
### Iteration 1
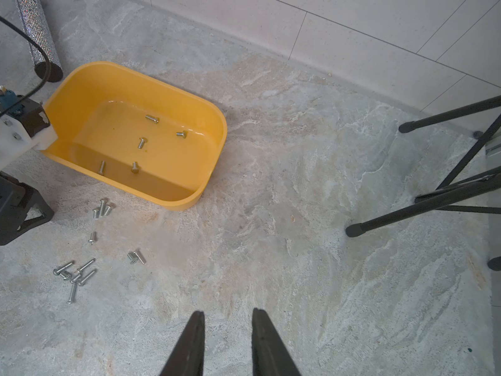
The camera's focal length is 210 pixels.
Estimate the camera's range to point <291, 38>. 46.4 centimeters.
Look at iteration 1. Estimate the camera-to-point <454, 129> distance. 48.7 centimeters.

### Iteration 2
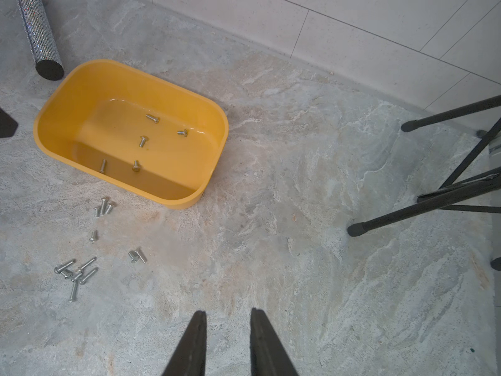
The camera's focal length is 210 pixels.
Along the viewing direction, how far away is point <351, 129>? 43.5 centimeters.
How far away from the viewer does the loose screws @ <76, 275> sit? 26.0 centimeters.
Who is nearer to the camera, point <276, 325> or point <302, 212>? Point <276, 325>.
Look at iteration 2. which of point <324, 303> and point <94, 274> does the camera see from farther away Point <324, 303>.
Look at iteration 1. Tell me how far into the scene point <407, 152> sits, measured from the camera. 44.6 centimeters.
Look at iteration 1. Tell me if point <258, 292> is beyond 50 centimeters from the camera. No.
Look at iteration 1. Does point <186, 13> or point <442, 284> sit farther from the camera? Point <186, 13>.
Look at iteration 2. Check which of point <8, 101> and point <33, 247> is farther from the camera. Point <8, 101>.
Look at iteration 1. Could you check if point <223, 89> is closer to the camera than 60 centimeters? Yes.
